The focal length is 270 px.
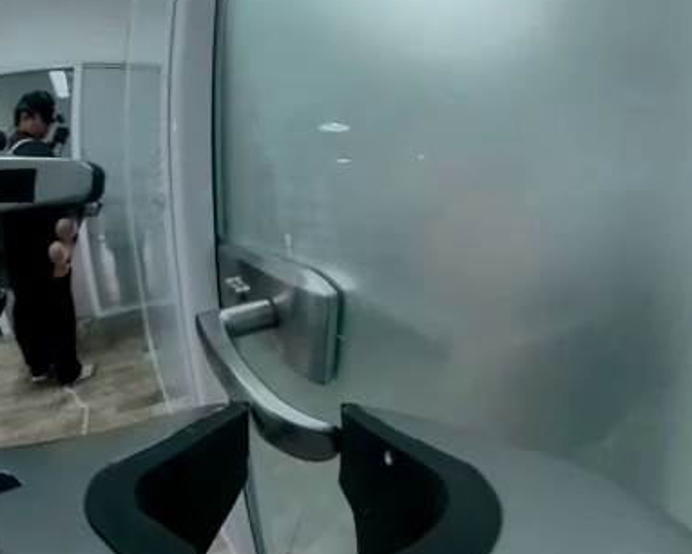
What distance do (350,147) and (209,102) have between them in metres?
0.168

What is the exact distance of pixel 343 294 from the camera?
0.160m

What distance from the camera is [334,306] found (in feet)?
0.533

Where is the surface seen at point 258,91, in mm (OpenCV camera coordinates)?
(-61, -141, 175)

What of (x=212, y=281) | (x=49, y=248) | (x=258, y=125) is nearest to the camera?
(x=49, y=248)

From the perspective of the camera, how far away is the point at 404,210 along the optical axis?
0.401 ft

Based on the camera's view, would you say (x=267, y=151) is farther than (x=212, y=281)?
No

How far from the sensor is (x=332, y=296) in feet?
0.524

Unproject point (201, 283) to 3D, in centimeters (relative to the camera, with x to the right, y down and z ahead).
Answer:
(-14.4, 0.7, 24.9)

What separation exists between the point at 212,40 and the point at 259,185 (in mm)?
159

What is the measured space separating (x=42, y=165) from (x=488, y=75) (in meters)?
0.215

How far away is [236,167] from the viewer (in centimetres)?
21.4

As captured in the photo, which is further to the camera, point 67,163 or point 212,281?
point 212,281

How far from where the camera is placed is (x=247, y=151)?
198 mm

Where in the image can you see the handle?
[243, 390]

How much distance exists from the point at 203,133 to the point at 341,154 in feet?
0.514

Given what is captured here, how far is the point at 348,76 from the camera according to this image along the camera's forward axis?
123 millimetres

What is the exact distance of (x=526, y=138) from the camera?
8.2 cm
